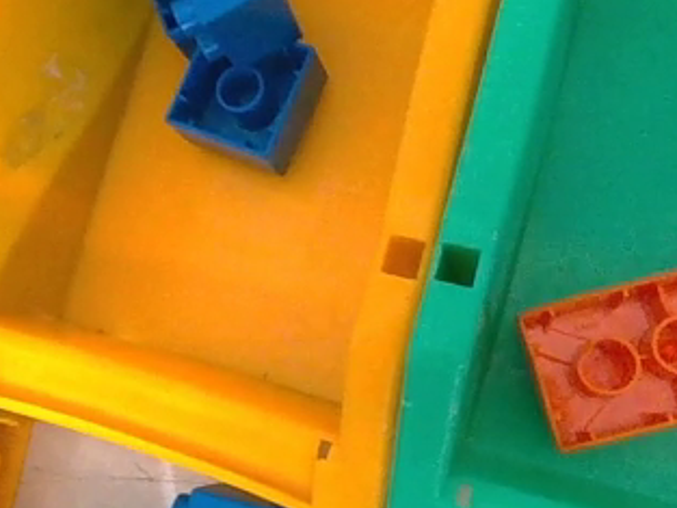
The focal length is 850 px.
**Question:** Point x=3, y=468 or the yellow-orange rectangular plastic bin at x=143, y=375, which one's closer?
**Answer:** I'd say the yellow-orange rectangular plastic bin at x=143, y=375.

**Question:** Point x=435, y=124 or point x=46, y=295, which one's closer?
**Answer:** I'd say point x=435, y=124.

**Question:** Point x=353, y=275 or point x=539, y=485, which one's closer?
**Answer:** I'd say point x=539, y=485.

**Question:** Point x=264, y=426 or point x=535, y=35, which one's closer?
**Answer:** I'd say point x=535, y=35.

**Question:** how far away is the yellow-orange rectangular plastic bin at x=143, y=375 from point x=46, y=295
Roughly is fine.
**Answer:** 2 inches or so.

